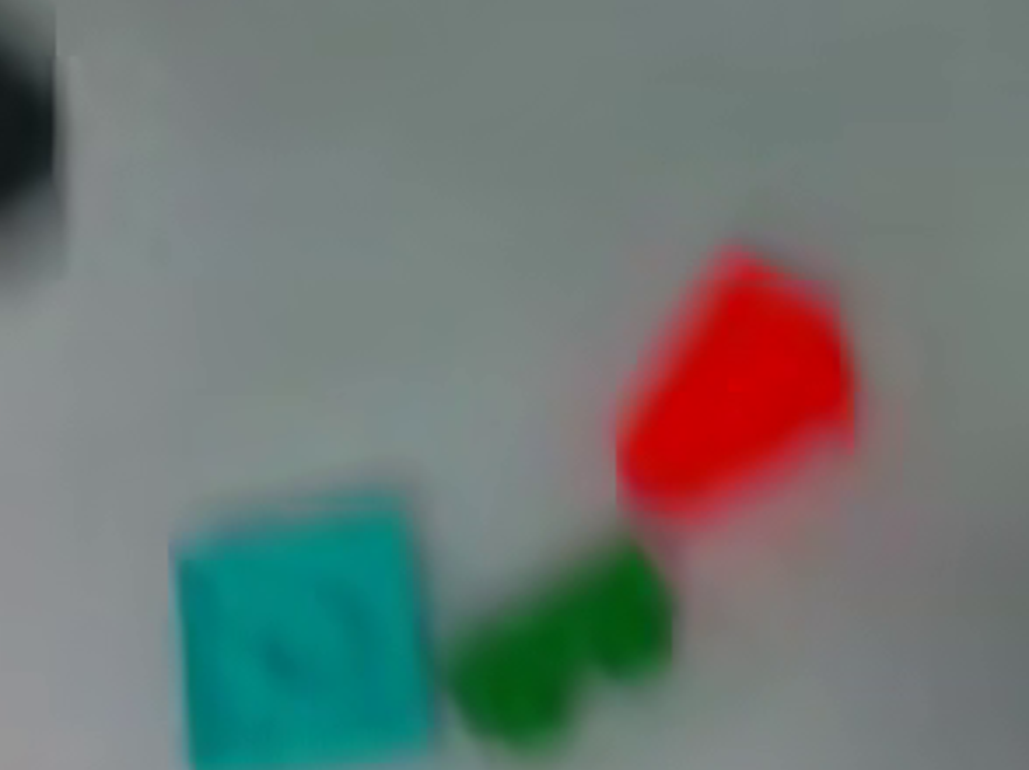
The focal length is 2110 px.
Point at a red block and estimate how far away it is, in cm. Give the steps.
Location: (750, 383)
Edges: (684, 520), (814, 292)
Span in the image = √((814 − 684)² + (520 − 292)²) = 262 px
Actual span ≈ 3.6 cm
Distance from the camera = focal length × actual span ÷ span in the image = 2110 × 3.6 ÷ 262 = 29.0 cm
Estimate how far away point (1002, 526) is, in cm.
28.7
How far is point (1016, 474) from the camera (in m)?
0.290
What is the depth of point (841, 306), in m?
0.302
